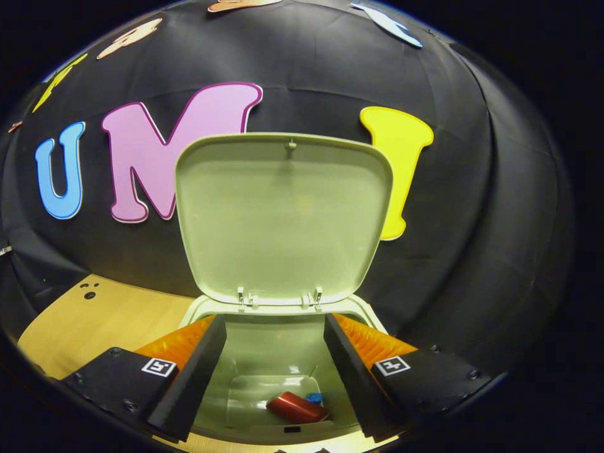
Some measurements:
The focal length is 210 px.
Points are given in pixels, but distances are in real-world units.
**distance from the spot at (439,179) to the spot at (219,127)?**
45.7 centimetres

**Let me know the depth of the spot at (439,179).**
36.6 centimetres

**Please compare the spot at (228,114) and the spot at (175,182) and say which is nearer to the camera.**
the spot at (175,182)

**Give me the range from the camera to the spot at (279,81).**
25.5 centimetres

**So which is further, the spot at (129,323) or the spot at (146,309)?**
the spot at (146,309)

